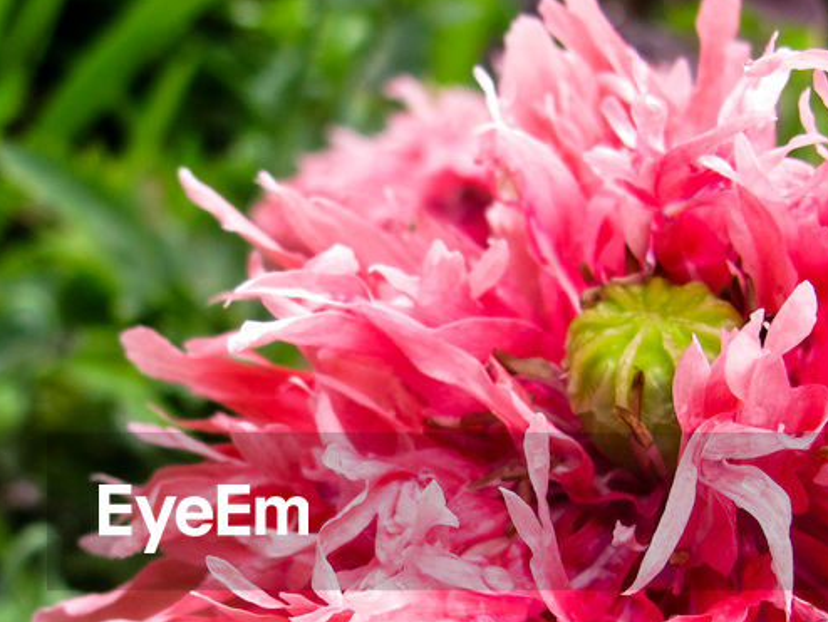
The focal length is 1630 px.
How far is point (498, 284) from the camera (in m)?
0.151
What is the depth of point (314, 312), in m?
0.137
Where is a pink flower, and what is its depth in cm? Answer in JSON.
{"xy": [698, 572], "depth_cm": 14.1}
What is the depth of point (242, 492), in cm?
14.8
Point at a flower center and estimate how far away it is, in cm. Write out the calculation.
Pixel: (637, 362)
Edge pixels: (605, 455), (669, 282)
Size in the image = sqrt((669 - 605)^2 + (455 - 282)^2) = 184 px
Physical size ≈ 1.6 cm
Distance from the camera = focal length * physical size / size in the image = 1630 * 1.6 / 184 = 14.2 cm
